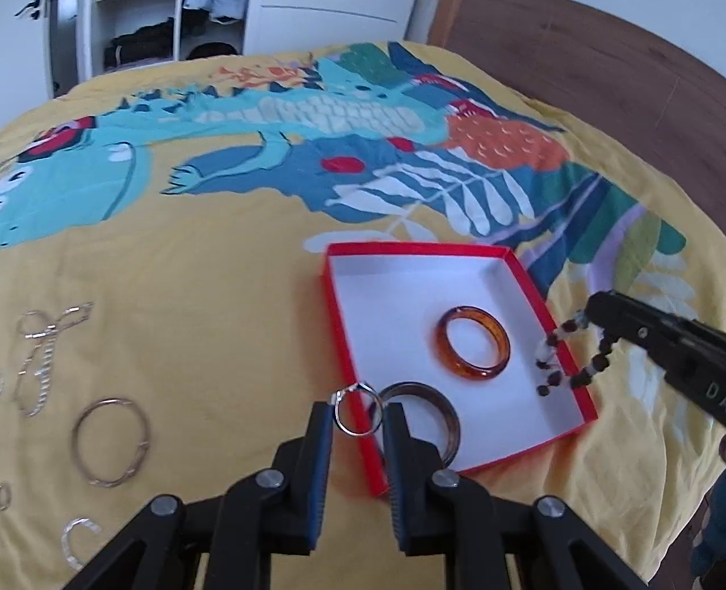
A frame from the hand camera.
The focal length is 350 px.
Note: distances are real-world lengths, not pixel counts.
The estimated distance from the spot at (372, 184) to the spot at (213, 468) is 354 mm.
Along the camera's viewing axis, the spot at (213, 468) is 193 mm out.
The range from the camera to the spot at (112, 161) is 402 mm.
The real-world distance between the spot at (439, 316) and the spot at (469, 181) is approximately 286 mm.
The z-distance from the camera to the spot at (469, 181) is 507 mm.
